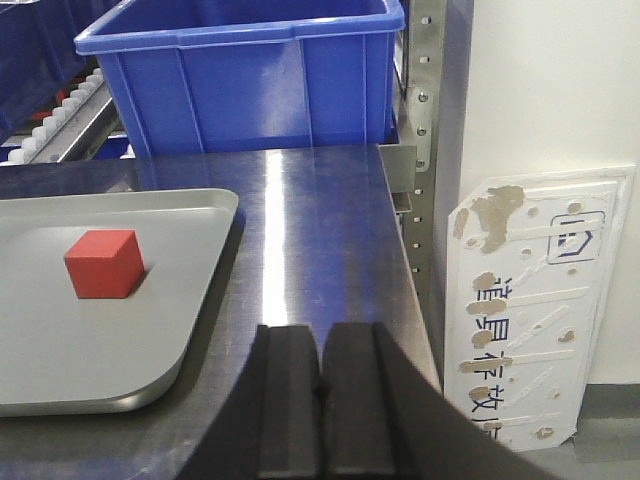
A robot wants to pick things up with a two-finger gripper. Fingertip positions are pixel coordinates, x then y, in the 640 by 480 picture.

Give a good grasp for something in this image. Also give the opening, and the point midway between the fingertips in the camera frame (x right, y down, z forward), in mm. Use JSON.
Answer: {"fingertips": [[73, 310], [155, 247]], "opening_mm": 78, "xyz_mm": [-147, 38, 358]}

